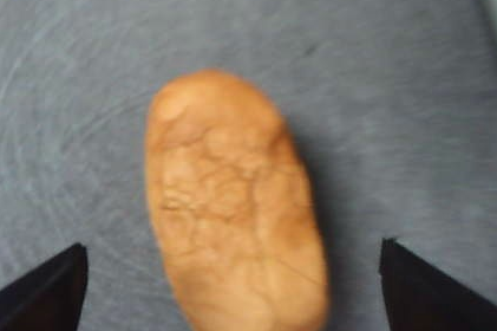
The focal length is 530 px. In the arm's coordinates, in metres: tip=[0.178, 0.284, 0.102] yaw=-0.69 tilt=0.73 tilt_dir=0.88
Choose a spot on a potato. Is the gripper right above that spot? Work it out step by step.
Potato: pixel (236, 218)
Spot straight below the gripper: (236, 273)
Gap right in the image ≈ 0.000 m
Gap up in the image ≈ 0.016 m
Image right, in the arm's axes = (cos(yaw), sin(yaw)) = (cos(-0.69), sin(-0.69)) = (0.771, -0.637)
Image up, in the arm's axes = (-sin(yaw), cos(yaw)) = (0.637, 0.771)
Move = gap right · image right + gap up · image up = 0.000 · (0.771, -0.637) + 0.016 · (0.637, 0.771) = (0.010, 0.012) m
Target = tip + move = (0.178, 0.284) + (0.010, 0.012) = (0.188, 0.296) m
Length of the move = √(0.010² + 0.012²) = 0.016 m
Lined up (within 0.02 m)? 0.016 < 0.02, so yes
